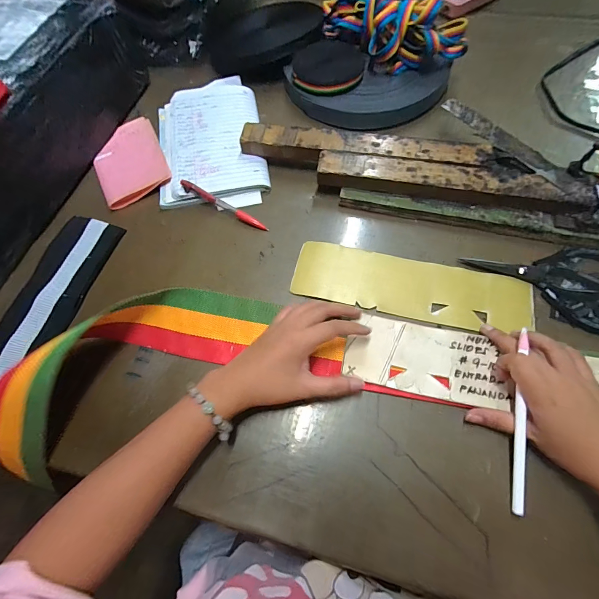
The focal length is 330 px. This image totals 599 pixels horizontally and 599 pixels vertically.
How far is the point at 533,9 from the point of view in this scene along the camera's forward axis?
3.316ft

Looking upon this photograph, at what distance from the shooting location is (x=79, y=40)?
42.5cm

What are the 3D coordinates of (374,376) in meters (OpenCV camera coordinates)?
(0.079, 0.081, 0.350)

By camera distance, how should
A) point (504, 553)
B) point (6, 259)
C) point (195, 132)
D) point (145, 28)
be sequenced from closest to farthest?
point (504, 553) < point (6, 259) < point (195, 132) < point (145, 28)

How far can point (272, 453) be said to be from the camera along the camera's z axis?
1.096 ft

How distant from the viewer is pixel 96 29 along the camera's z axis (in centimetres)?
44.1

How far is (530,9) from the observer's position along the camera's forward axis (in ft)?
3.318

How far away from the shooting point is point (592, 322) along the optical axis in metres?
0.357

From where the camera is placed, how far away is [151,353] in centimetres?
38.2

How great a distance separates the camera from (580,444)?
0.926 ft

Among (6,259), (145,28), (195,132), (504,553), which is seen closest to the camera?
(504,553)

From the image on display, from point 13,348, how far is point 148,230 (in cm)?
20.5

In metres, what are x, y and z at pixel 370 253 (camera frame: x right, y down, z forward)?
(0.088, -0.057, 0.417)

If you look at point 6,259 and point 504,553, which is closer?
point 504,553

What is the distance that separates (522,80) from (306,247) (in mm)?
468

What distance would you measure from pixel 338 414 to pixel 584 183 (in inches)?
15.46

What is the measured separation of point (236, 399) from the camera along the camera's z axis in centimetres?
30.3

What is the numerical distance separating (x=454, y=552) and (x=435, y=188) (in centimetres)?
37.6

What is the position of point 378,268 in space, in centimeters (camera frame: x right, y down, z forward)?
(9.6, -3.7, 40.6)

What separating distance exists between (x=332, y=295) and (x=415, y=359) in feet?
0.377

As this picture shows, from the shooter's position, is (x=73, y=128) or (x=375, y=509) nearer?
(x=375, y=509)

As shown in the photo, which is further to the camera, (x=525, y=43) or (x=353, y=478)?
(x=525, y=43)

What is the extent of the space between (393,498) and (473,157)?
0.400m
